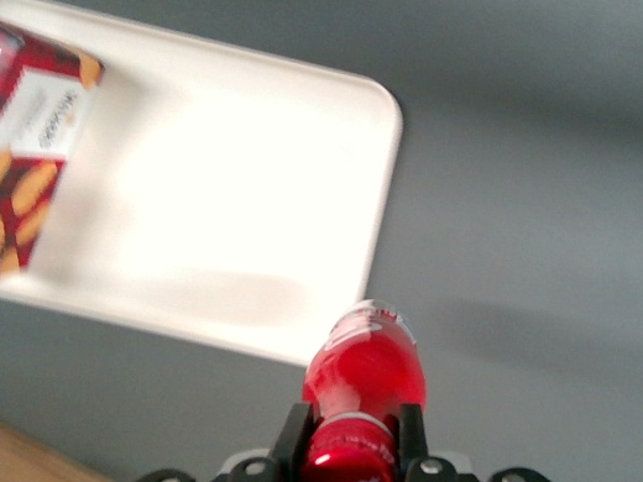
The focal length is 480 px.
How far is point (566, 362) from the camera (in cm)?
46.1
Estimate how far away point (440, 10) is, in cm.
39.9
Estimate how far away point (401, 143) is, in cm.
42.1
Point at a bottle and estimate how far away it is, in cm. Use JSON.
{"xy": [364, 373], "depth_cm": 16.5}
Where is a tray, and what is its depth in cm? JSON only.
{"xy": [215, 216], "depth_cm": 43.5}
